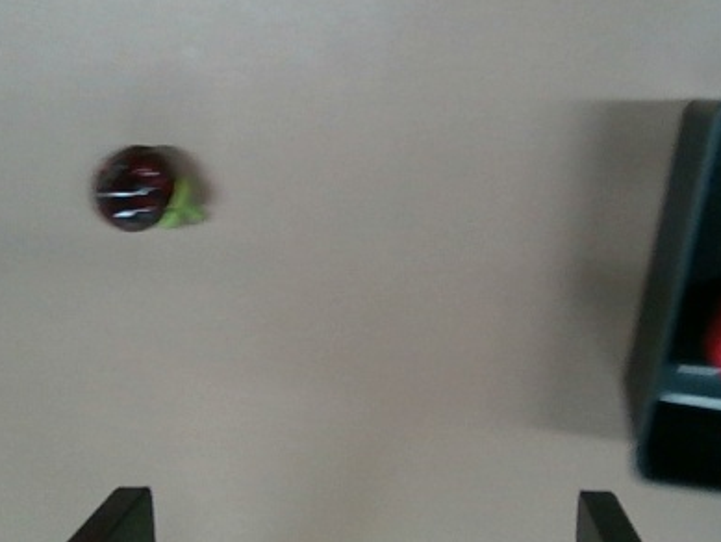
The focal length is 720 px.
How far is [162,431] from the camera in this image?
617mm

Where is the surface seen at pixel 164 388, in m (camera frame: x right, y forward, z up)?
(-0.160, 0.604, -0.096)

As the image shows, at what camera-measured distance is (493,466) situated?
0.57 metres

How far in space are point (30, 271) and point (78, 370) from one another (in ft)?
0.29

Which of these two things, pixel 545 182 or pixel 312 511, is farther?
pixel 312 511

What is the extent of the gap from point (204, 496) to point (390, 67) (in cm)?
39.2

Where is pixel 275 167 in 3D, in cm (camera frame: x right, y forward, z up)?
(-6.1, 52.8, 7.5)

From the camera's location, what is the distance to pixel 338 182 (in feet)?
1.71

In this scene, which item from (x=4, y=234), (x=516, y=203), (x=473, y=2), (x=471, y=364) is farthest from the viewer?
(x=4, y=234)

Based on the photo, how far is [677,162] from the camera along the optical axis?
457mm

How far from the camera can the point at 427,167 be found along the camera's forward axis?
0.51m

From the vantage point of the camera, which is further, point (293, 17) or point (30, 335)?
point (30, 335)

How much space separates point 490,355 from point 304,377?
148 millimetres

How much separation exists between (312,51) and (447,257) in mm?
174

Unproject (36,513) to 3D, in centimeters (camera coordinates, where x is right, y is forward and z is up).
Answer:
(-29.1, 66.8, -21.8)

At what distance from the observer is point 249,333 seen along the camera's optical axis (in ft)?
1.88

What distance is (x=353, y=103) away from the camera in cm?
50.3

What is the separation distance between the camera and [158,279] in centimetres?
57.3

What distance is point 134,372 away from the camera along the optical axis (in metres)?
0.60

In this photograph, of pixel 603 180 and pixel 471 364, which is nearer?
pixel 603 180

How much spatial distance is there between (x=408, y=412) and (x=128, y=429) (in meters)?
0.24

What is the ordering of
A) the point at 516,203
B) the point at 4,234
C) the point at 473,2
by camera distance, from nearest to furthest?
the point at 473,2
the point at 516,203
the point at 4,234

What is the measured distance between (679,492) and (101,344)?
47.8cm
